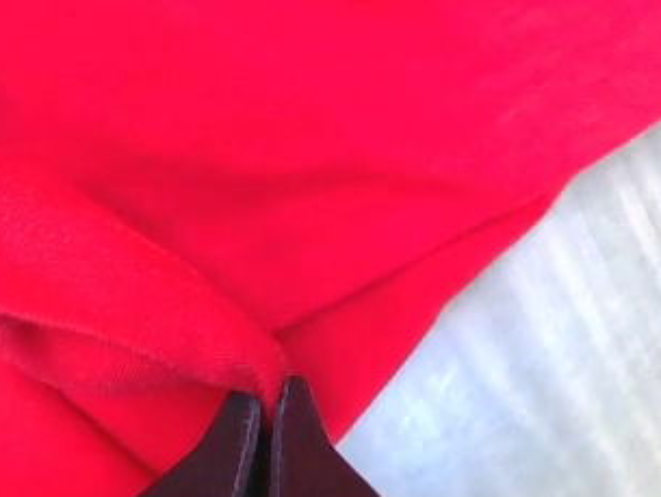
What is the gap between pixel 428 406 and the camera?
0.711 feet

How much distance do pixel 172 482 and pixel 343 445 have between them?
0.12 m

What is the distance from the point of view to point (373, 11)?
0.19 meters

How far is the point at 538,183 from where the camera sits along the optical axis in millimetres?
194

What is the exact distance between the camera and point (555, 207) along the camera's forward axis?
8.34 inches

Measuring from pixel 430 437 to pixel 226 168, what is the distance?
0.09 metres

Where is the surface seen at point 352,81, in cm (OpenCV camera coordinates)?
(0.5, -3.7, 19.3)

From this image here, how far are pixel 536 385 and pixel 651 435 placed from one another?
0.112 feet

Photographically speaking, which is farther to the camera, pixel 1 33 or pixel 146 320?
pixel 1 33

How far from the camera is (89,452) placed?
0.596ft

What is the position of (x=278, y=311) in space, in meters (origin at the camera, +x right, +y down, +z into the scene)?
(-0.012, 0.014, 0.193)

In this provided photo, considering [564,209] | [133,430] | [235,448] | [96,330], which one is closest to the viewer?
[235,448]

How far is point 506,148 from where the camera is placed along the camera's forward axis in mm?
194

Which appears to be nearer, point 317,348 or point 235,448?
point 235,448

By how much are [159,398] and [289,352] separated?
0.03 metres

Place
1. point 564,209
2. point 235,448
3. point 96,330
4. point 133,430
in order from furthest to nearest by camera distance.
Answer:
1. point 564,209
2. point 133,430
3. point 96,330
4. point 235,448

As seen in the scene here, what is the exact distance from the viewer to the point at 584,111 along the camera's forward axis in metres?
0.19

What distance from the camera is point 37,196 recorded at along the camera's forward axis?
15.6cm

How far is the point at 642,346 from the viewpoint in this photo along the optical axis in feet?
0.72

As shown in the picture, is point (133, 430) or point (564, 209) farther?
point (564, 209)

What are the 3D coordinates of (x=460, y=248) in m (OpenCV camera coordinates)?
(0.030, 0.000, 0.198)

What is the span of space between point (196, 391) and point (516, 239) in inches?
3.20
